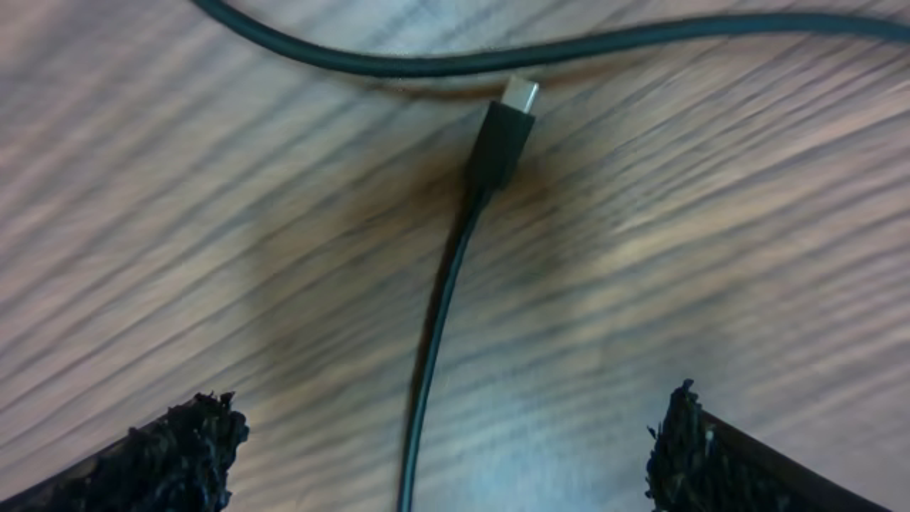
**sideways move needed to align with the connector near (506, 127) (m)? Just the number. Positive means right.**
0.014

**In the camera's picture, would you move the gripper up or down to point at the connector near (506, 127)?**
up

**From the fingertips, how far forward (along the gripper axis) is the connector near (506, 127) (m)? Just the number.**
0.050

